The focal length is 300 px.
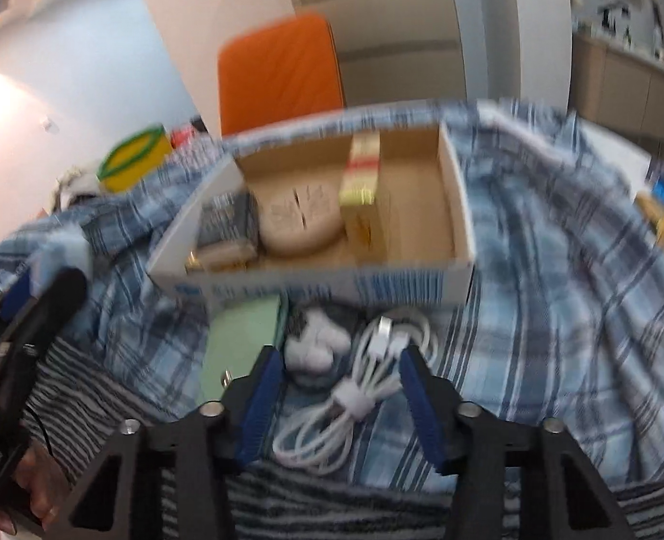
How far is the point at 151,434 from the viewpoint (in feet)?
0.21

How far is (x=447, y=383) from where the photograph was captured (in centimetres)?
8.7

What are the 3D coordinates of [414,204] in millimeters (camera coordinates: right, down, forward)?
(68, -55, 237)

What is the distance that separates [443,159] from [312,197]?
122 millimetres

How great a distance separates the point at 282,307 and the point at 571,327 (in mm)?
182

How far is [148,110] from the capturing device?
7.546 feet

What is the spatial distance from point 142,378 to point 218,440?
0.19 m

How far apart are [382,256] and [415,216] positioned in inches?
2.02

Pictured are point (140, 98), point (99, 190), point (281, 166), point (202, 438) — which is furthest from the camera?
point (140, 98)

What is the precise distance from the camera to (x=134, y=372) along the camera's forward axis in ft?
0.66

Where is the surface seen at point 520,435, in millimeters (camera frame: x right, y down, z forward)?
(53, 47, 61)

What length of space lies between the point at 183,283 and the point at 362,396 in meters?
0.15

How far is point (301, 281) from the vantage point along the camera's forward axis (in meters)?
0.17

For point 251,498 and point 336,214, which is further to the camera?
point 336,214

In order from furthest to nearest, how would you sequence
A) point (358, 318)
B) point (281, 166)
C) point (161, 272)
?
1. point (281, 166)
2. point (161, 272)
3. point (358, 318)

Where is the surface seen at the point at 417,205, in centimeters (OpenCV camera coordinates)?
(7.1, -5.4, 23.6)

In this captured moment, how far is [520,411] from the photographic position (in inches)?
4.83

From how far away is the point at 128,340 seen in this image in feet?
0.73

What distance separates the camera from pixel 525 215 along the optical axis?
0.613 ft

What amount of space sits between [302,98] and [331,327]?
1.832 ft

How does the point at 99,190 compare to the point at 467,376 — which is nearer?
the point at 467,376

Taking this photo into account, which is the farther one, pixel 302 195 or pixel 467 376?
pixel 302 195

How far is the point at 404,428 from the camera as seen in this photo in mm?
138
